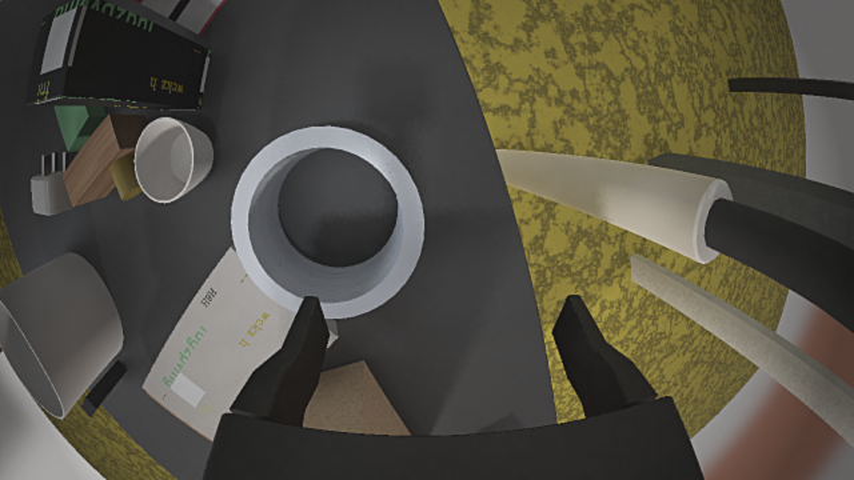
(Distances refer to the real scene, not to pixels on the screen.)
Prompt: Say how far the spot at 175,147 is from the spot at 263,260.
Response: 10.8 cm

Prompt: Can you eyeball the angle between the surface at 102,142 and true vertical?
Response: 90 deg

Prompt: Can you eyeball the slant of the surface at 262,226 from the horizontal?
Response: 90 deg

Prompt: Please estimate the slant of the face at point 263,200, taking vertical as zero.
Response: 0 deg

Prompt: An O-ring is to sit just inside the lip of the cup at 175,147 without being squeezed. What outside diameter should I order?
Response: 4.6 cm

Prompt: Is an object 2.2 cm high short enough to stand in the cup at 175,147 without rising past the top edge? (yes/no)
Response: Yes

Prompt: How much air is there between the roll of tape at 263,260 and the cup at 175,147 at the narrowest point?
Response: 3.6 cm

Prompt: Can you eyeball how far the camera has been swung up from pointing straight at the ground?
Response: 19 deg

